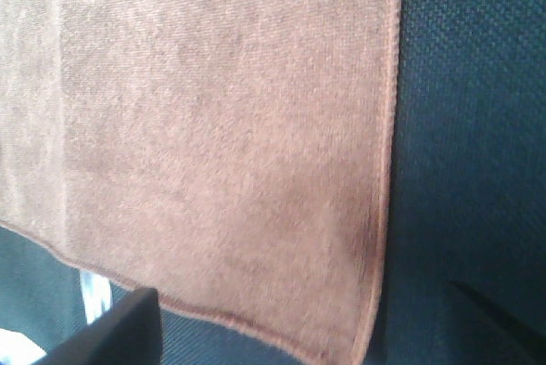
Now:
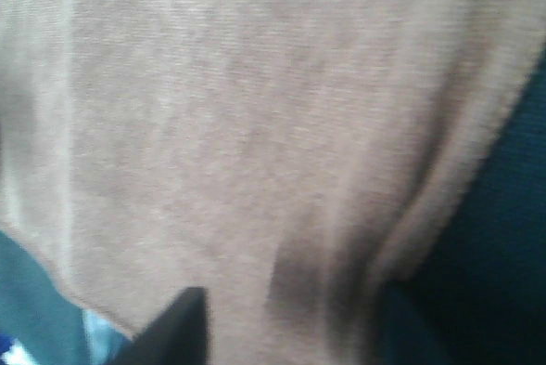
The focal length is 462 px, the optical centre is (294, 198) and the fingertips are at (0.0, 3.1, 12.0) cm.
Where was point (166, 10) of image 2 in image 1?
[130, 18]
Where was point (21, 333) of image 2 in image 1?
[20, 320]
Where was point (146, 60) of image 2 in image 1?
[117, 58]
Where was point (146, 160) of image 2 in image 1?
[122, 136]
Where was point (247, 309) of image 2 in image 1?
[208, 229]
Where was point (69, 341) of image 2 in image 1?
[65, 304]
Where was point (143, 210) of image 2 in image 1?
[122, 177]
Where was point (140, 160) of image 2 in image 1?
[117, 137]
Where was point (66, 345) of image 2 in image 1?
[61, 309]
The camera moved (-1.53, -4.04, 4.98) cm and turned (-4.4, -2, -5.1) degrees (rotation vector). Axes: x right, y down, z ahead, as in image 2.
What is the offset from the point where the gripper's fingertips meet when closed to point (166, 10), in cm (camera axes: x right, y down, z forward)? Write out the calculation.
In image 1: (130, 18)
Lens distortion: small
Corrected for the turn = (130, 18) rotated by (4.4, 2, 5.1) degrees = (161, -36)
Shift in y = -36 − 10 = -46 px
Pixels from centre = -36 − 198 = -234 px
Depth = (focal length × move down − pixels from centre × move ahead) ÷ shift = (462 × (-4.04) − (-234) × 4.98) ÷ (-46) = (-1866.48 − (-1165.32)) ÷ (-46) = -701.16 ÷ (-46) = 15.2 cm
Right of the camera = (x − centre x) × depth ÷ focal length = (166 − 294) × 15.2 ÷ 462 = -4.2 cm
Down from the camera = (y − centre y) × depth ÷ focal length = (10 − 198) × 15.2 ÷ 462 = -6.2 cm
Offset = (right, down, depth) − fingertips = (-4.2, -6.2, 15.2) − (0.0, 3.1, 12.0) = (-4.2, -9.3, 3.2) cm
If I closed now, would that point be between the fingertips? no
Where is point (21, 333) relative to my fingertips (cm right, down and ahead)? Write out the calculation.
In image 1: (20, 320)
Lens distortion: small
Corrected for the turn = (20, 320) rotated by (4.4, 2, 5.1) degrees = (37, 258)
Shift in y = 258 − 333 = -75 px
Pixels from centre = 258 − 198 = 60 px
Depth = (focal length × move down − pixels from centre × move ahead) ÷ shift = (462 × (-4.04) − 60 × 4.98) ÷ (-75) = (-1866.48 − 298.8) ÷ (-75) = -2165.28 ÷ (-75) = 28.9 cm
Right of the camera ≈ -16.8 cm
Down from the camera ≈ 8.3 cm
Offset = (right, down, depth) − fingertips = (-16.8, 8.3, 28.9) − (0.0, 3.1, 12.0) = (-16.8, 5.2, 16.9) cm
If I closed now, would that point be between the fingertips? no
